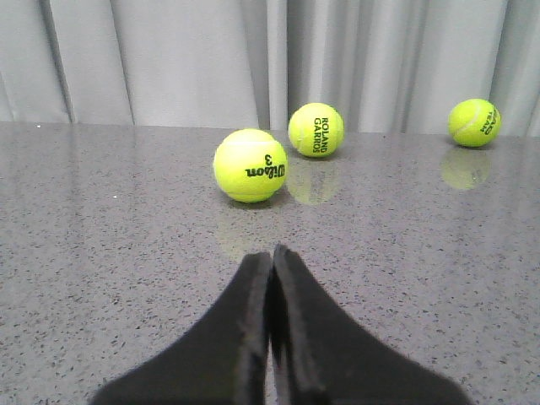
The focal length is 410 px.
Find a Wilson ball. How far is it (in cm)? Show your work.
Position in the image: (250, 165)
Opposite edges: (213, 165), (288, 165)
Span in pixels = 288 - 213 = 75 px
Physical span ≈ 6.7 cm
Distance from the camera = focal length · physical span / span in pixels = 410 · 6.7 / 75 = 36.6 cm
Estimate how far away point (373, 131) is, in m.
0.646
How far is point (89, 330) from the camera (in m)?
0.227
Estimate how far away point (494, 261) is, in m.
0.302
